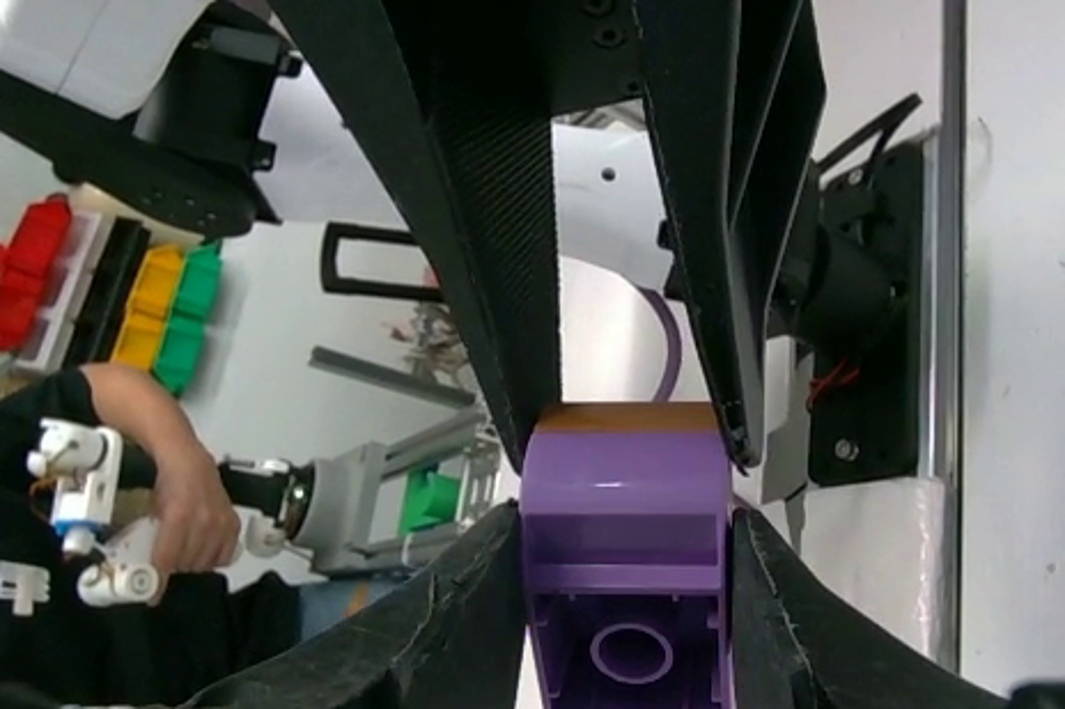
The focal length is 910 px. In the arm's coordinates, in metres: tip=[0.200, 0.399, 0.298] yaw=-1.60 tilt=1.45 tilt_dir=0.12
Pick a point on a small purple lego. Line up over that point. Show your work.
Small purple lego: at (625, 485)
Going straight down, the gripper lands at: (627, 523)
Error right in the picture ≈ 0.015 m
Error up in the picture ≈ -0.002 m
Picture right, in the arm's axes = (cos(yaw), sin(yaw)) = (cos(-1.60), sin(-1.60)) = (-0.029, -1.000)
Picture up, in the arm's axes = (-sin(yaw), cos(yaw)) = (1.000, -0.029)
Move = error right × picture right + error up × picture up = 0.015 × (-0.029, -1.000) + (-0.002) × (1.000, -0.029) = (-0.002, -0.015) m
Goal = tip + move = (0.200, 0.399) + (-0.002, -0.015) = (0.198, 0.384) m
Length of the move = √((-0.002)² + (-0.015)²) = 0.015 m
Lined up before moving (within 0.02 m)? 0.015 < 0.02, so yes
